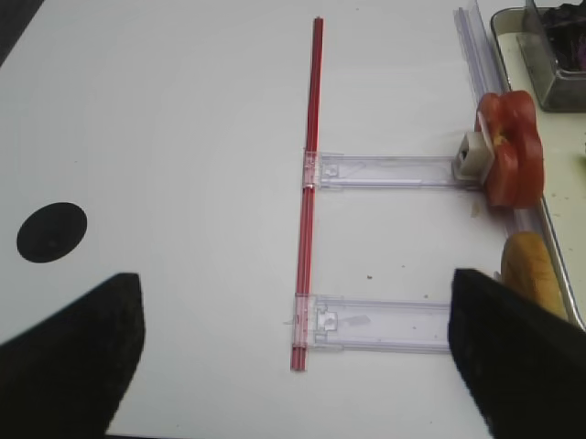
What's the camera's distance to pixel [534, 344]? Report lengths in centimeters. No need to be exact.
8 cm
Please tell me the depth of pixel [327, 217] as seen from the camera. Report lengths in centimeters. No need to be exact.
38 cm
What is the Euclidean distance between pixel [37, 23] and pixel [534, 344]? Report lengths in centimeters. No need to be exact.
66 cm
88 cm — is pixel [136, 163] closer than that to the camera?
Yep
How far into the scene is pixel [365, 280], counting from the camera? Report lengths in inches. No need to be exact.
14 in
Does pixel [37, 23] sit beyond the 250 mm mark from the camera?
Yep
